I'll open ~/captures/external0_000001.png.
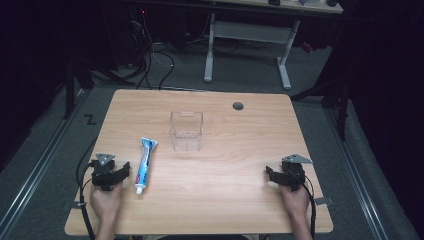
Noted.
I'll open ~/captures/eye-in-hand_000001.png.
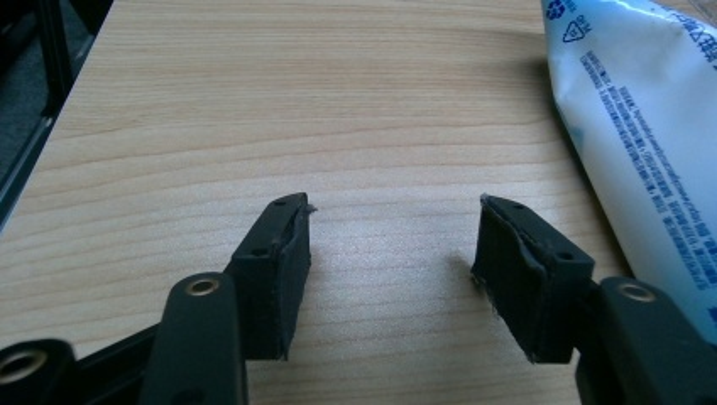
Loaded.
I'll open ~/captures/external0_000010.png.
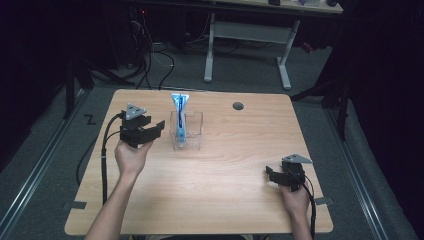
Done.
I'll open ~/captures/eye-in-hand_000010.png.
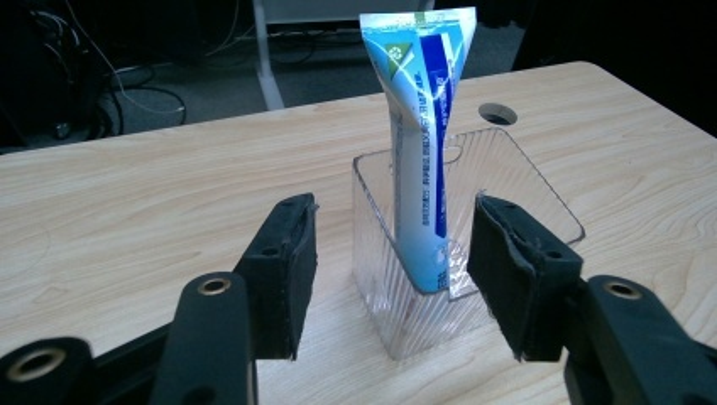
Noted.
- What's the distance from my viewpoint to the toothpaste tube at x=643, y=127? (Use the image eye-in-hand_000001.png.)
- From the lens, the toothpaste tube at x=643, y=127 is about 10.6 centimetres away.
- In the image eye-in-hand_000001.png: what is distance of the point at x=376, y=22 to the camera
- Seen from the camera, the point at x=376, y=22 lies at a depth of 17.2 centimetres.
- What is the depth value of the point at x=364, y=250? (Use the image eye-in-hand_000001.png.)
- The camera depth at the point at x=364, y=250 is 11.3 centimetres.
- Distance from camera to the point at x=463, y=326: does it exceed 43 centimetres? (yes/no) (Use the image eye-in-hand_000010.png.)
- No.
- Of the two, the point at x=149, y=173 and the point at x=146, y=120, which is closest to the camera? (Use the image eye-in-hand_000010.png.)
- For the point at x=149, y=173 versus the point at x=146, y=120, closer to the camera is the point at x=149, y=173.
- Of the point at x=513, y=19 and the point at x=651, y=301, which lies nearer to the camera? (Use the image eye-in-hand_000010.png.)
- When the point at x=513, y=19 and the point at x=651, y=301 are compared by distance to the camera, the closer is the point at x=651, y=301.
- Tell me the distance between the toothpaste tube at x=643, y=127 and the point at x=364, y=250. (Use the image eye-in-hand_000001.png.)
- The distance from the toothpaste tube at x=643, y=127 to the point at x=364, y=250 is 9.0 centimetres.
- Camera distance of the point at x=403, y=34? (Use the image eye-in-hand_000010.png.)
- From the lens, the point at x=403, y=34 is about 17.2 centimetres away.
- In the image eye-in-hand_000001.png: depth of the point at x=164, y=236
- The point at x=164, y=236 is at a depth of 11.3 centimetres.
